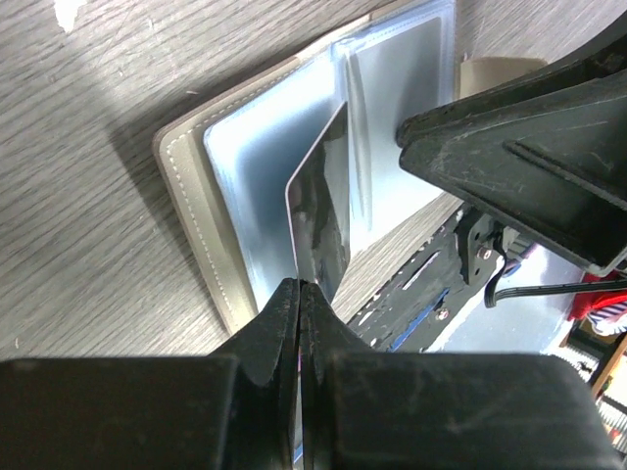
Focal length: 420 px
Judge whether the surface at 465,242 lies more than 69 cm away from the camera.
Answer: No
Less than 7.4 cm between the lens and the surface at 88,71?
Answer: No
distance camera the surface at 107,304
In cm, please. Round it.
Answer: 14 cm
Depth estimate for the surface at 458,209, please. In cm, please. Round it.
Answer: 28 cm
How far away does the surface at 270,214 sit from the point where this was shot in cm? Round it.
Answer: 15 cm
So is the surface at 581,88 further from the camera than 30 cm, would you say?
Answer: No
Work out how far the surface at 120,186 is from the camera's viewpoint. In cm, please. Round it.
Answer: 12 cm
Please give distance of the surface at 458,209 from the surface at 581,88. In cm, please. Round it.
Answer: 14 cm
